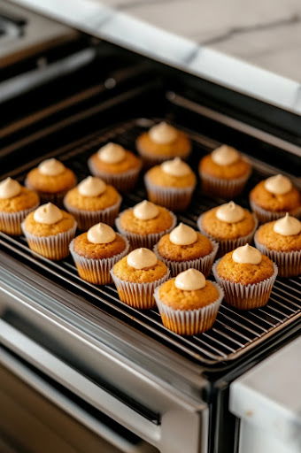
Q: Along the viewing direction, how far away is the cupcake at 189,303? Use cm.
A: 126 centimetres
Q: how far away is the white paper cupcake liner at 189,316 from the camera in this shot
Use cm.
A: 126 centimetres
Q: How far back from the lens is the swirl of frosting at 190,280? Use cm.
A: 127 centimetres
